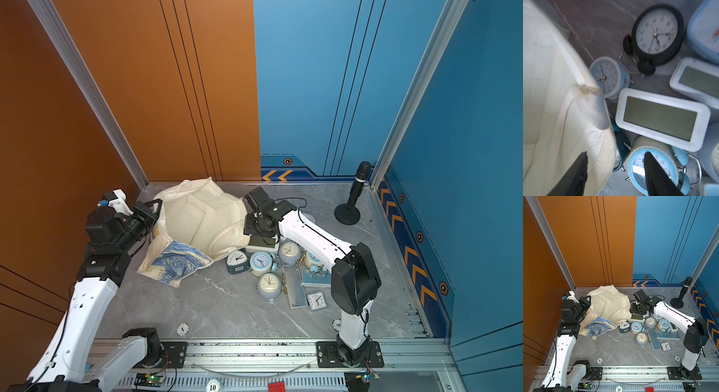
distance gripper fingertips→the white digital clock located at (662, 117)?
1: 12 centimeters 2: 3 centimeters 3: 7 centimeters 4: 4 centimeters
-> 1: 12 centimeters
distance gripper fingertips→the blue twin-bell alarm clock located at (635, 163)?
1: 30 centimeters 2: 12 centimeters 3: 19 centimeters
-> 2: 12 centimeters
